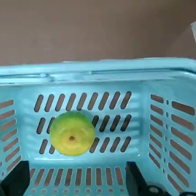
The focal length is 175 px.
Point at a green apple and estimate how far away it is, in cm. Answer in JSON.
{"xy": [72, 134], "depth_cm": 29.4}
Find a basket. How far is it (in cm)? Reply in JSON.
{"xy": [123, 65], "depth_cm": 15.7}
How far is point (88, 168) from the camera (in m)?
0.354
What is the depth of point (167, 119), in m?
0.264
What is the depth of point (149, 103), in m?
0.326
